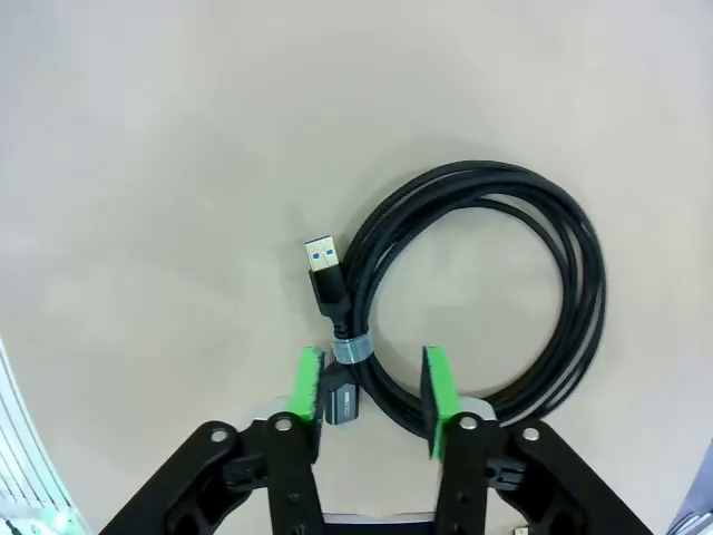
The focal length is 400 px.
How far is the spot at column 476, row 266 from where the picture was taken?
Answer: 20.0 cm.
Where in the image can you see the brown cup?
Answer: No brown cup in view.
Give a pixel on a blue-tipped USB plug, and its distance along the optical axis in cm.
Answer: column 323, row 268, 17.2 cm
